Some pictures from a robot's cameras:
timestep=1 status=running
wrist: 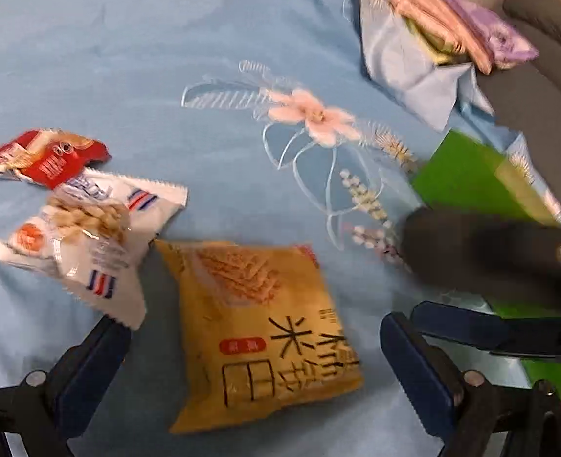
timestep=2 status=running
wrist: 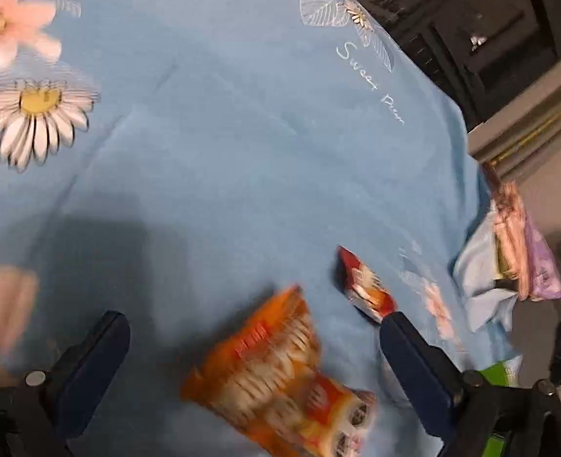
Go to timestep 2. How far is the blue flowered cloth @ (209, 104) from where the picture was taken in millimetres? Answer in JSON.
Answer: {"estimate_mm": 216}
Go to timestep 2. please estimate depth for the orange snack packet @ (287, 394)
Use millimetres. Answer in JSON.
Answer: {"estimate_mm": 98}
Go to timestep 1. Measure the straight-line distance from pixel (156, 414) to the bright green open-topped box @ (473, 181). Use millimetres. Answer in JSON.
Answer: {"estimate_mm": 256}
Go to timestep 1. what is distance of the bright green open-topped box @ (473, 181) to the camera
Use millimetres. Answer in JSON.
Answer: {"estimate_mm": 205}
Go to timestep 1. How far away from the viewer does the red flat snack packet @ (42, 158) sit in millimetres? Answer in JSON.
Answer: {"estimate_mm": 129}
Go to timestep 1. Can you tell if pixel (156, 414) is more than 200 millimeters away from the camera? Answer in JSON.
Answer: {"estimate": false}
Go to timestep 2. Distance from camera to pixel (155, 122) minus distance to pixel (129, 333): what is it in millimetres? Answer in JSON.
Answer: {"estimate_mm": 64}
